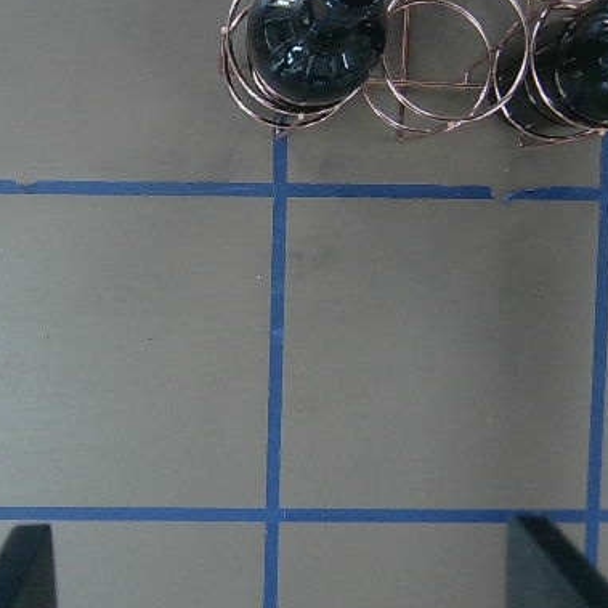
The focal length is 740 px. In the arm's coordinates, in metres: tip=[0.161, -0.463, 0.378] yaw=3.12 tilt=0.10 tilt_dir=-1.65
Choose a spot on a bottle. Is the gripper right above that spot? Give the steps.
Bottle: at (318, 20)
Where the gripper would land: (236, 344)
Gap right in the picture ≈ 0.033 m
Gap up in the picture ≈ 0.163 m
Picture right, in the arm's axes = (cos(yaw), sin(yaw)) = (cos(3.12), sin(3.12)) = (-1.000, 0.022)
Picture up, in the arm's axes = (-sin(yaw), cos(yaw)) = (-0.022, -1.000)
Move = gap right · picture right + gap up · picture up = 0.033 · (-1.000, 0.022) + 0.163 · (-0.022, -1.000) = (-0.037, -0.162) m
New position = tip + move = (0.161, -0.463) + (-0.037, -0.162) = (0.124, -0.625) m
Length of the move = √((-0.037)² + (-0.162)²) = 0.166 m
Lined up (within 0.02 m)? 0.166 ≥ 0.02, so no
